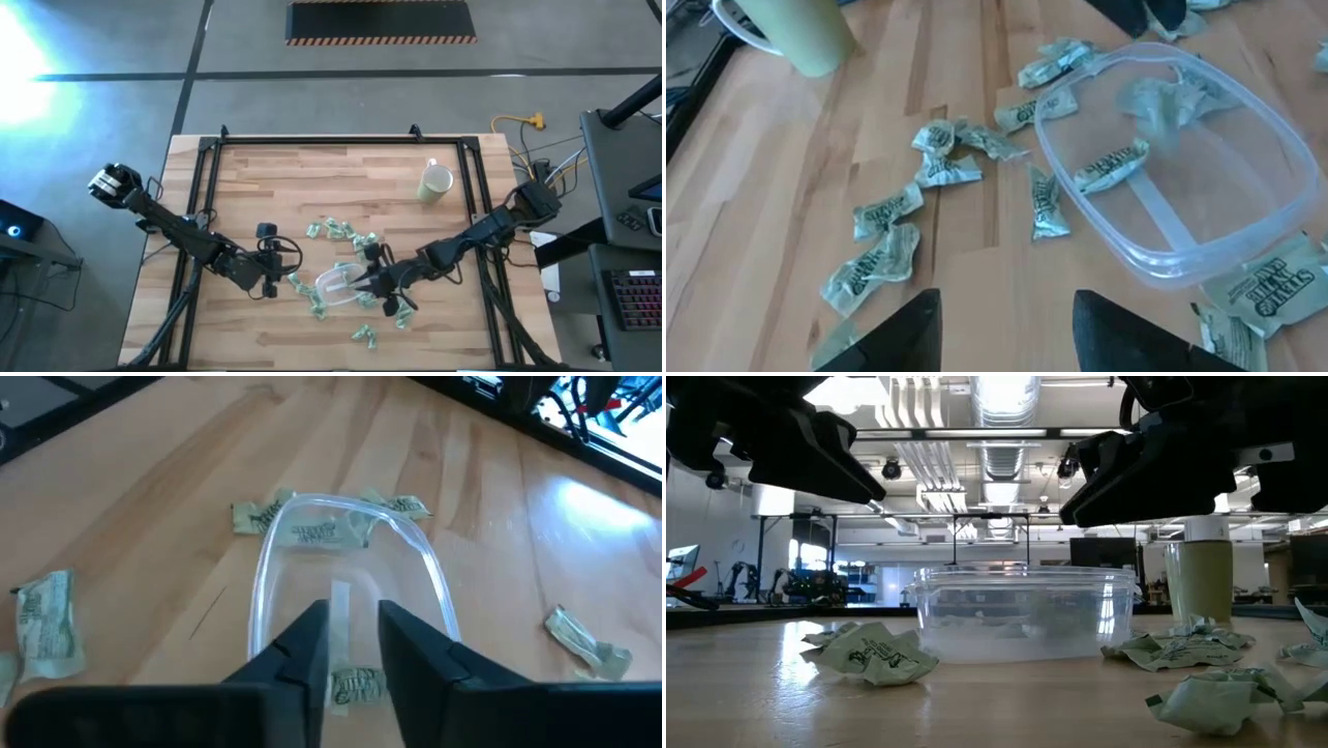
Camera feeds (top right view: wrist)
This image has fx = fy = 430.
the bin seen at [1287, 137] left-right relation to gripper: right
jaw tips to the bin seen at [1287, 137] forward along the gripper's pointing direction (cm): 14.5
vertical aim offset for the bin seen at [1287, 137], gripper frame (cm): up: 2.4
